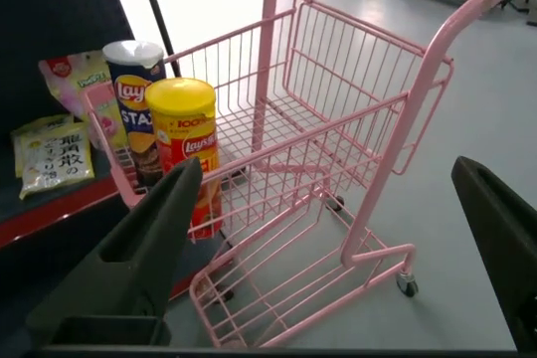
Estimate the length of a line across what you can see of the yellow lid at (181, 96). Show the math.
Real span ≈ 6.4 cm
Edges: (145, 95), (215, 98)
Span in pixels = √((215 - 145)² + (98 - 95)²) = 70 px
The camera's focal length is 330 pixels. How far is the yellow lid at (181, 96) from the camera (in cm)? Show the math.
Distance = focal length × real span / span in pixels = 330 × 6.4 / 70 = 30.2 cm
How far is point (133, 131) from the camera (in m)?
0.441
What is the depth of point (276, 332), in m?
0.911
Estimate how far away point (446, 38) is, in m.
0.387
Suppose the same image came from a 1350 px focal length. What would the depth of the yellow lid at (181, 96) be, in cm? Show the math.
Distance = focal length × real span / span in pixels = 1350 × 6.4 / 70 = 123.4 cm
